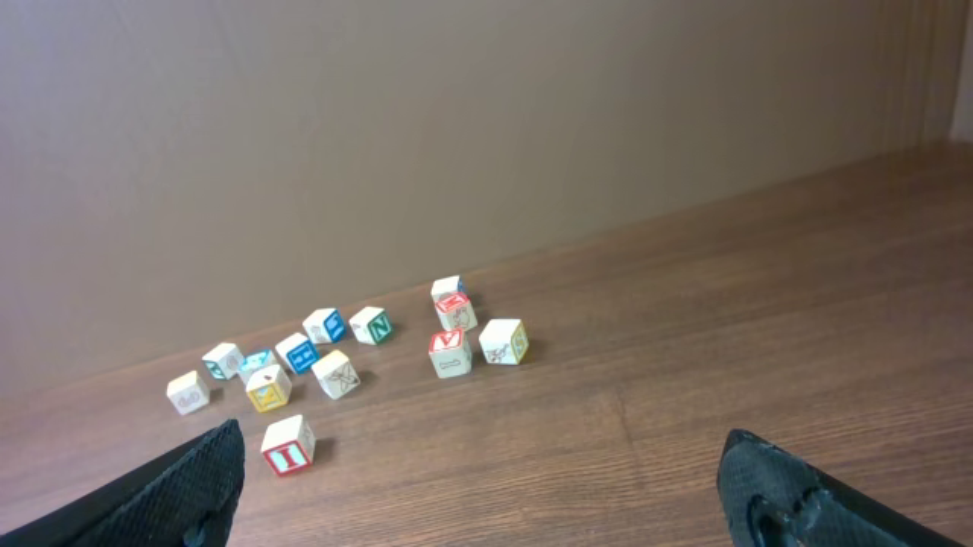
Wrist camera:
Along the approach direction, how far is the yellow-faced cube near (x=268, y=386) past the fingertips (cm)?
31.4cm
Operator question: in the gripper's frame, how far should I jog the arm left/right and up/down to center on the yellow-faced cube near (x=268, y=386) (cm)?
20.9cm to the left, 22.8cm down
